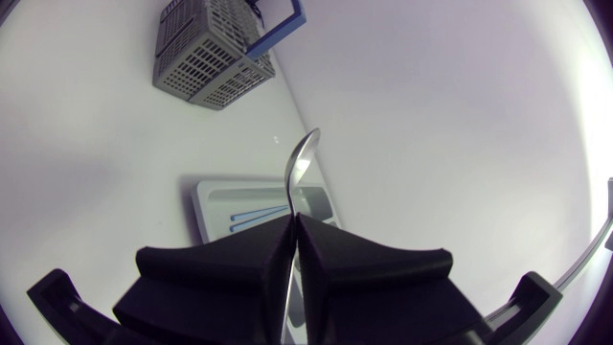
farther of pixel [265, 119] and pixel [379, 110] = pixel [379, 110]
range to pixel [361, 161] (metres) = 0.71
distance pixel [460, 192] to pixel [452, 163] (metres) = 0.10
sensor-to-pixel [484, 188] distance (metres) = 0.52
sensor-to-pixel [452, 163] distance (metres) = 0.58
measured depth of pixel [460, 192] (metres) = 0.56
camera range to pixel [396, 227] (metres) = 0.64
